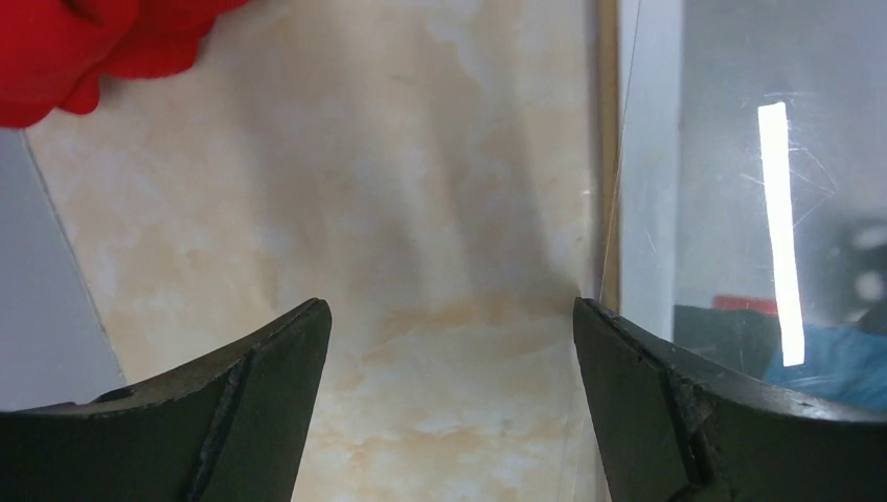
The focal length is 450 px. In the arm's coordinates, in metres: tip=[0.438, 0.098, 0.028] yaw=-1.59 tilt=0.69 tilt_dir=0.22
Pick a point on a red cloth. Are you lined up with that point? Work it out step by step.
Red cloth: at (72, 41)
Where the gripper would land, going straight down: (456, 301)
Error right in the picture ≈ -0.071 m
Error up in the picture ≈ 0.073 m
Picture right, in the arm's axes = (cos(yaw), sin(yaw)) = (cos(-1.59), sin(-1.59)) = (-0.019, -1.000)
Picture up, in the arm's axes = (-sin(yaw), cos(yaw)) = (1.000, -0.019)
Move = error right × picture right + error up × picture up = -0.071 × (-0.019, -1.000) + 0.073 × (1.000, -0.019) = (0.074, 0.070) m
New position = tip + move = (0.438, 0.098) + (0.074, 0.070) = (0.512, 0.168) m
Distance to move = √(0.074² + 0.070²) = 0.102 m
Lined up (within 0.02 m)? 0.102 ≥ 0.02, so no
